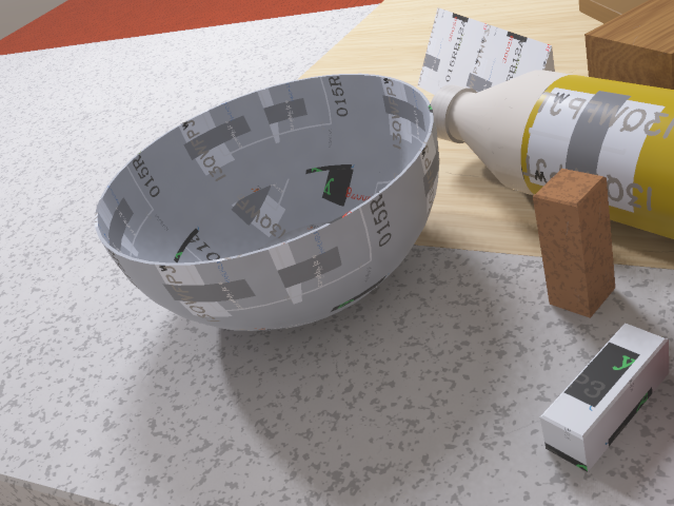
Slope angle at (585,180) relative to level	0 deg
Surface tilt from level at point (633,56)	90 deg
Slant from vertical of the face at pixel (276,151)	25 deg
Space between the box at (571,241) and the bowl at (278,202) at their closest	4.6 cm
